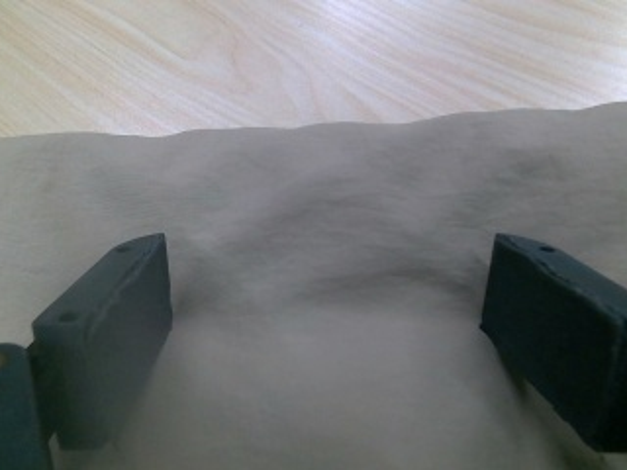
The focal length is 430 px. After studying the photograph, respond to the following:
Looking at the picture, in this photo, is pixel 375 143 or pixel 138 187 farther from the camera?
pixel 375 143

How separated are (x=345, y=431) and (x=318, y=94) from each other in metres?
0.125

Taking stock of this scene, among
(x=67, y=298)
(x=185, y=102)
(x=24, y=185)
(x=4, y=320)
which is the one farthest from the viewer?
(x=185, y=102)

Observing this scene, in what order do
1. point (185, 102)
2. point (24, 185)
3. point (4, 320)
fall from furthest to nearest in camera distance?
point (185, 102) → point (24, 185) → point (4, 320)

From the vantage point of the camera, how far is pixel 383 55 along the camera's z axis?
182 mm

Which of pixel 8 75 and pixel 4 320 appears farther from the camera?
pixel 8 75

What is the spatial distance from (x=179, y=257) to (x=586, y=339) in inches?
3.74

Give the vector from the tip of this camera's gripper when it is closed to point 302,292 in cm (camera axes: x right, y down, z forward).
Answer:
(-0.5, 0.9, 0.2)

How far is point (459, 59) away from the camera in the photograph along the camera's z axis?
18.3 cm

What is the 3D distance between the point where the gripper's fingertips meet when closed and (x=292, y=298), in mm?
13

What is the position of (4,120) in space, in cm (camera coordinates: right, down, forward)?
(-11.7, -4.4, 15.4)

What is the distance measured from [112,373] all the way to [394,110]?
0.451ft

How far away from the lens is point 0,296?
0.113 m

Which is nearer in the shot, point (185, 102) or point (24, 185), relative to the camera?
point (24, 185)

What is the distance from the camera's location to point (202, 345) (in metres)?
0.102

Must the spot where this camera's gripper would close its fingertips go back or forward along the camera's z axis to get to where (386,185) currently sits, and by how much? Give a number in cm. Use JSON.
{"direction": "forward", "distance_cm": 3.1}

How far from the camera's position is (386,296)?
118 mm

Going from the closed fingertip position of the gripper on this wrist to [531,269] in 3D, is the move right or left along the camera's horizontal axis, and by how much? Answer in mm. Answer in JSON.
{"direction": "right", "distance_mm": 41}

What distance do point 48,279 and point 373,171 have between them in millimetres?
104

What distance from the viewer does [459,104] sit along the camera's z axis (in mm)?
171

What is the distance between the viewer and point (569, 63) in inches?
7.32

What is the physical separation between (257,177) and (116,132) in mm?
59

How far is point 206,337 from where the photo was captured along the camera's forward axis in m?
0.104

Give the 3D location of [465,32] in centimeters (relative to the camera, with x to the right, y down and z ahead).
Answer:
(6.7, -9.0, 19.2)

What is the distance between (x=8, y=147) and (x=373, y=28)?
0.156 m

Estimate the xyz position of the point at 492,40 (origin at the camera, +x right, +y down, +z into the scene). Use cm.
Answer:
(7.8, -8.6, 19.1)

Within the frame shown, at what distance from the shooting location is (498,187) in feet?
0.485
